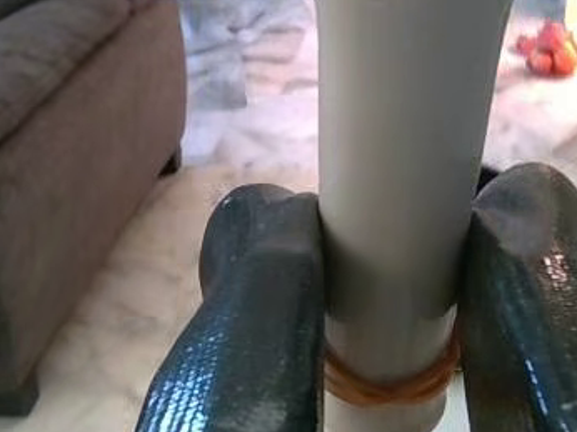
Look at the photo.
is the camera less than 20 cm away from the surface at (401, 125)
a. No b. Yes
b
What's the as-the-crow-flies distance from the surface at (0, 267) to the surface at (536, 272)?
a. 239.1 cm b. 156.0 cm c. 101.7 cm d. 366.4 cm
c
Estimate how far the surface at (327, 371) lies from the surface at (336, 296) in the physical scene.
1.4 cm
Is the surface at (160, 396) set back farther from the camera than the surface at (327, 371)?
a. No b. Yes
a
the depth at the surface at (336, 296)?
a. 9.6 cm b. 5.5 cm
a
What is the distance between the camera and the surface at (434, 266)?
a. 8.7 cm b. 90.8 cm c. 19.0 cm d. 41.5 cm
a
